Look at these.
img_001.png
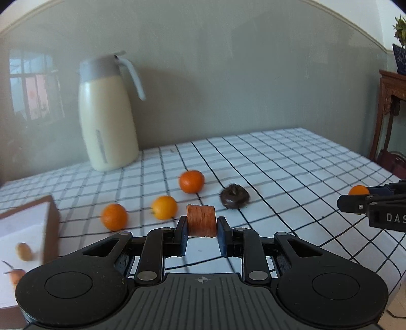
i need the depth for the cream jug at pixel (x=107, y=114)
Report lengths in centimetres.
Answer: Maybe 36.4 centimetres.
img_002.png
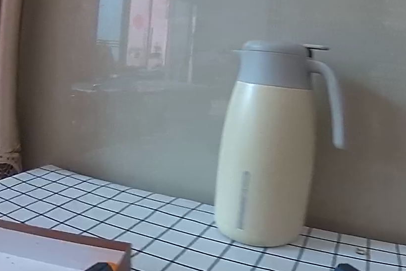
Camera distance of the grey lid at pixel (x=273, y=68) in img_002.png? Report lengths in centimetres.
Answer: The grey lid at pixel (x=273, y=68) in img_002.png sits about 45.4 centimetres away.
